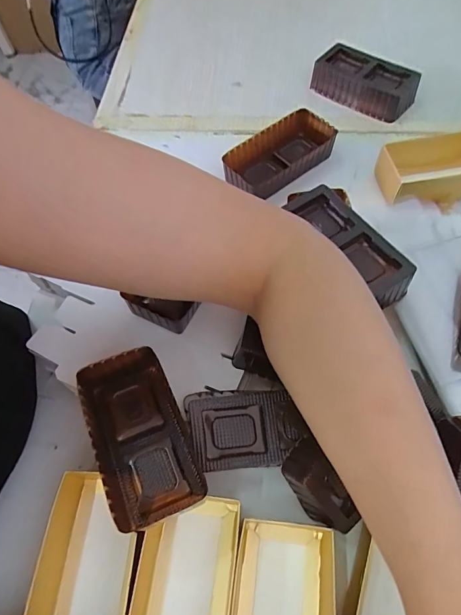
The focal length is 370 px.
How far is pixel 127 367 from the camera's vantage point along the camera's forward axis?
0.887 ft

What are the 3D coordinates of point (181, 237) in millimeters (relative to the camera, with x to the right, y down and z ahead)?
(-25, -32, 194)

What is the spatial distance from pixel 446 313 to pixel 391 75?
29.7 cm

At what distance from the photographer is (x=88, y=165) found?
0.597ft

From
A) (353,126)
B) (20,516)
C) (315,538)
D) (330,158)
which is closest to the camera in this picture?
(315,538)

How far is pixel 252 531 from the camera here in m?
0.230

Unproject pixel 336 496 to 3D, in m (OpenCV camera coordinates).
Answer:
(0.068, 0.123, 0.219)

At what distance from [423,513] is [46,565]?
0.244 metres

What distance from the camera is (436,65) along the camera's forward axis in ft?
2.637

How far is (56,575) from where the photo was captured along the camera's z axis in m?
0.223

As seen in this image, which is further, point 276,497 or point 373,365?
point 276,497

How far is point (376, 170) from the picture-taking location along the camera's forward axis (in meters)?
0.398

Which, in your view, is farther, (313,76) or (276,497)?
(313,76)

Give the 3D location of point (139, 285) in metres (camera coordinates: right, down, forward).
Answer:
(-0.051, -0.009, 0.210)

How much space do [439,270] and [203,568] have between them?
0.290 m

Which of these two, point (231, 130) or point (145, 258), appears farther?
point (231, 130)

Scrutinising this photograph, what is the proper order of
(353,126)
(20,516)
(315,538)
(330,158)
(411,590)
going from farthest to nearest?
(353,126) > (330,158) > (20,516) > (315,538) > (411,590)

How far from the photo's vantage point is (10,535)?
9.58 inches

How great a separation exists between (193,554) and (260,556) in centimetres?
4.6

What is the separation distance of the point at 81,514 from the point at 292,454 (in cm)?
15.9

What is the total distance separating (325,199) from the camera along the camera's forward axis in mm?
322

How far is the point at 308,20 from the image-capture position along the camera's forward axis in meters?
0.613

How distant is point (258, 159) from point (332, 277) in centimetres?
25.0
